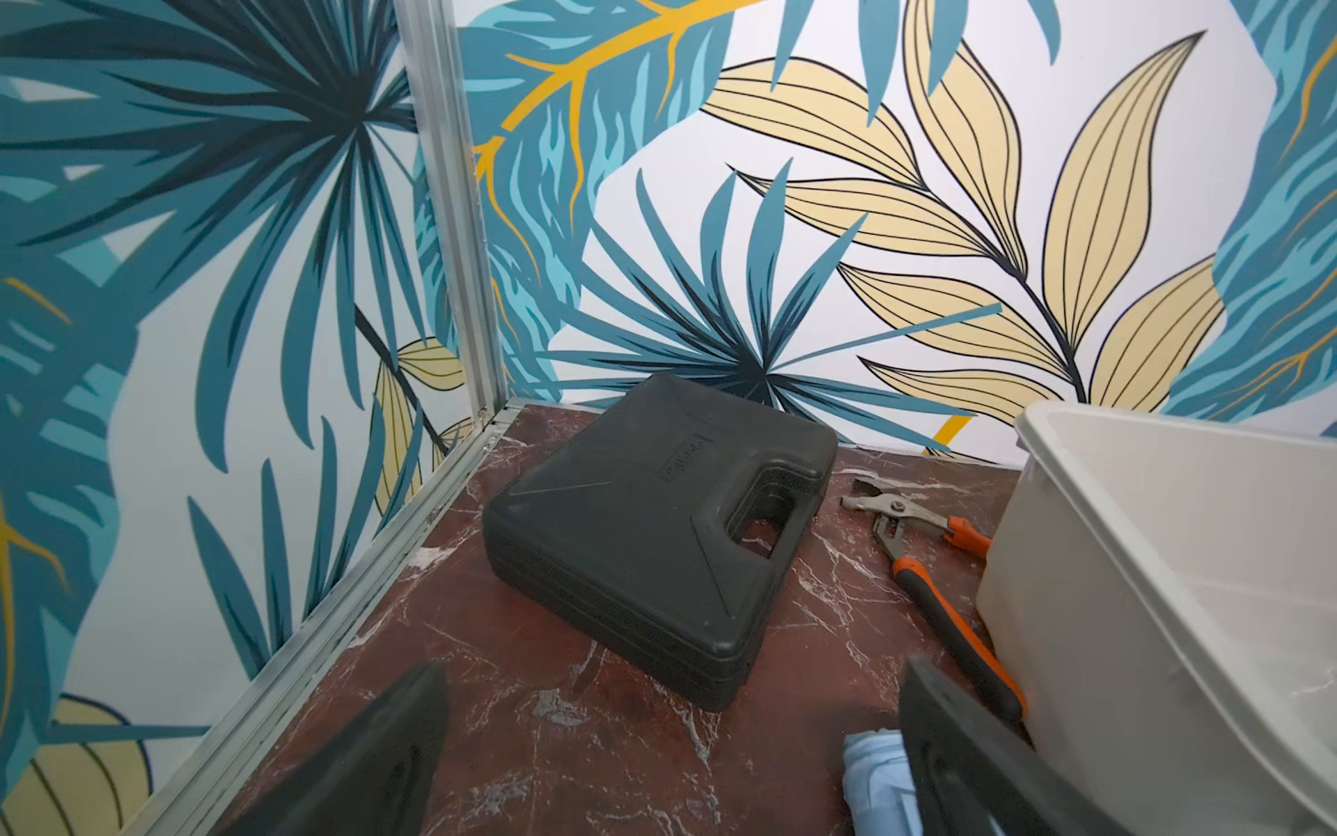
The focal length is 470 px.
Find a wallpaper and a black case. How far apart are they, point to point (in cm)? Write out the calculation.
Wallpaper: pixel (234, 407), depth ≈ 28.7 cm
Black case: pixel (610, 532), depth ≈ 29.2 cm
Offset across the image ≈ 24.1 cm
Depth offset = 29.2 − 28.7 = 0.5 cm
Total distance = √(offset across the image² + depth offset²) = √(24.1² + 0.5²) = 24.1 cm
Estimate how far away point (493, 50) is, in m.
0.40
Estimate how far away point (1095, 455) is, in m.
0.29
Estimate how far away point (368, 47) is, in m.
0.35
